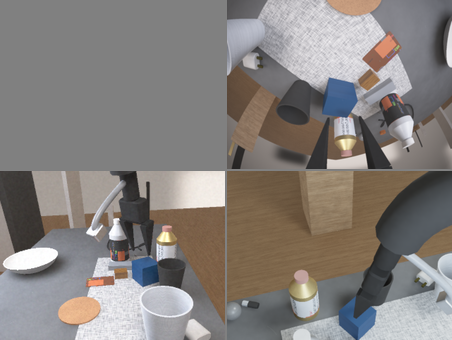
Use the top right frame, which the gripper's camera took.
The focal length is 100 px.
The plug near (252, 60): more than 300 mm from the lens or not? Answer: Nope.
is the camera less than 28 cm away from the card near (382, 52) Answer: Yep.
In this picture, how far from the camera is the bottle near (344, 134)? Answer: 24.1 cm, roughly.
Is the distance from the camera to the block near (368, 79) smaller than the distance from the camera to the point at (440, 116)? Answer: Yep.
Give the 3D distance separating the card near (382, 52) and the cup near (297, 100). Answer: Approximately 19.4 cm.
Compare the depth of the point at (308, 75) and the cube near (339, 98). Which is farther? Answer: It would be the point at (308, 75).
